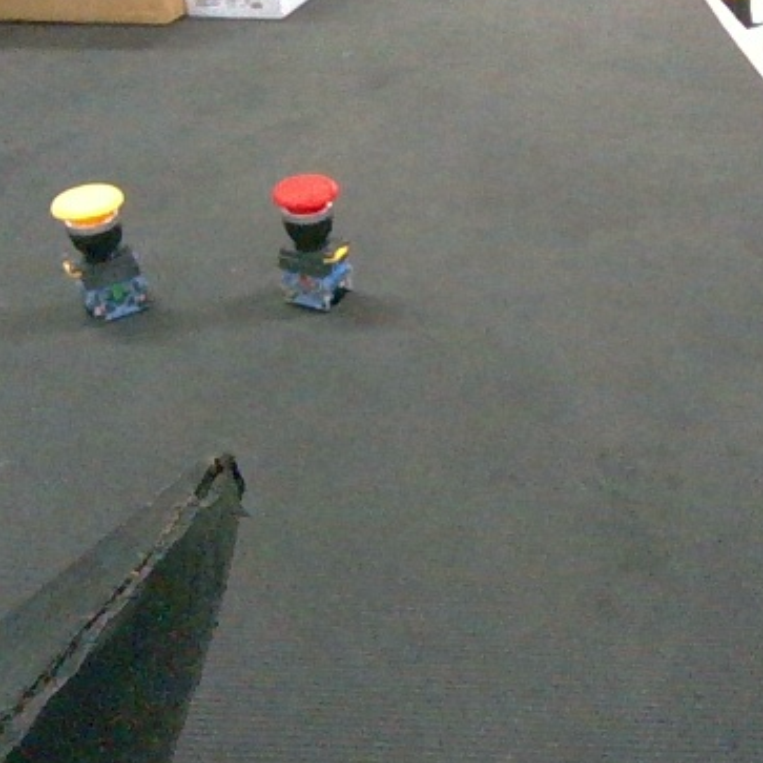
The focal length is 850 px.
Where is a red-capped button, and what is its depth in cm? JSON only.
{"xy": [307, 194], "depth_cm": 49.8}
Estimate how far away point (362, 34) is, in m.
1.112
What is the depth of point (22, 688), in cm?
6.5
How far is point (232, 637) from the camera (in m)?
0.331
